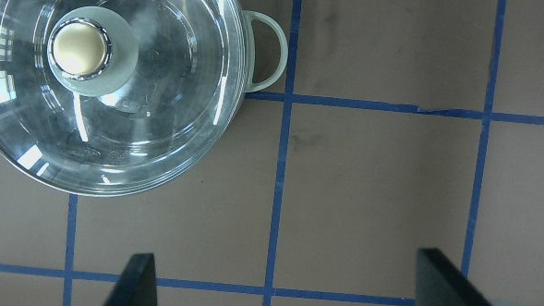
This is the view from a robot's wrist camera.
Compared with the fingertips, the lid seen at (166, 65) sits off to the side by 9 centimeters left.
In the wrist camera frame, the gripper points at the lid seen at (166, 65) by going up.
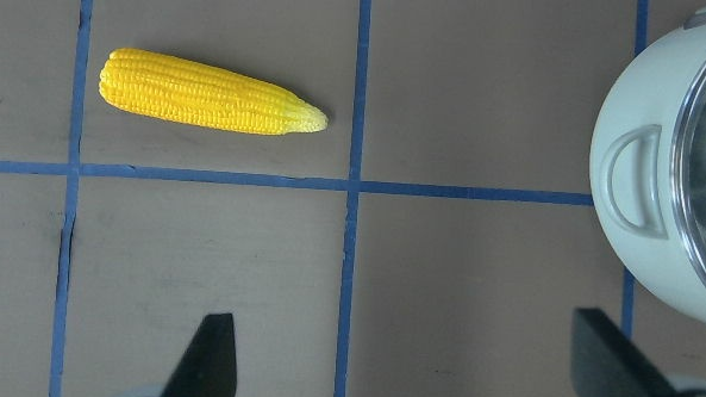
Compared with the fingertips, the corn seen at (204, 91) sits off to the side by 13 centimeters left.
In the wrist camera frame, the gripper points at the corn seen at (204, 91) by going up.
